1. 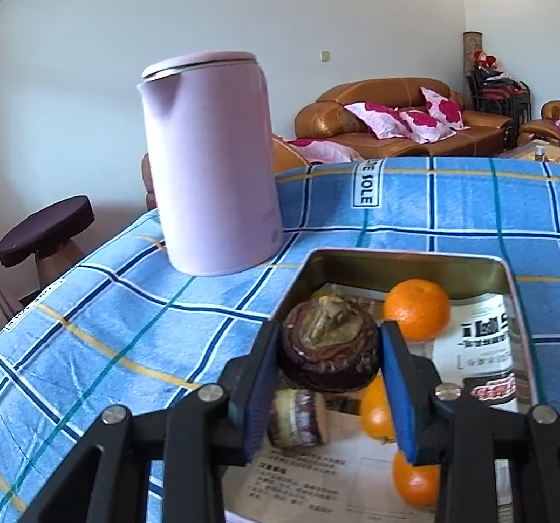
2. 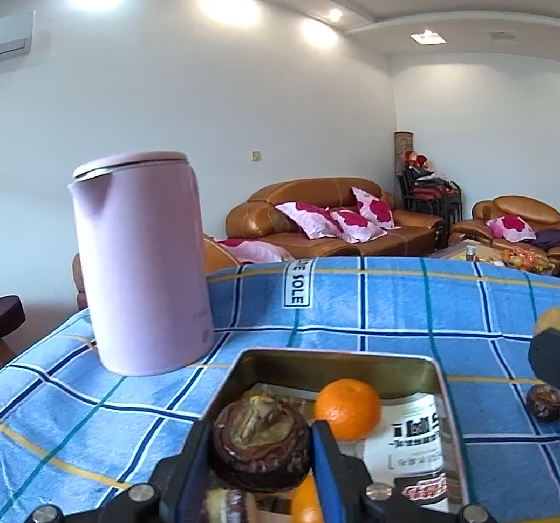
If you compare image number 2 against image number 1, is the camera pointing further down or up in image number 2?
Up
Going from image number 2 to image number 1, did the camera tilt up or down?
Down
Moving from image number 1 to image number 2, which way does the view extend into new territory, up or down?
Up
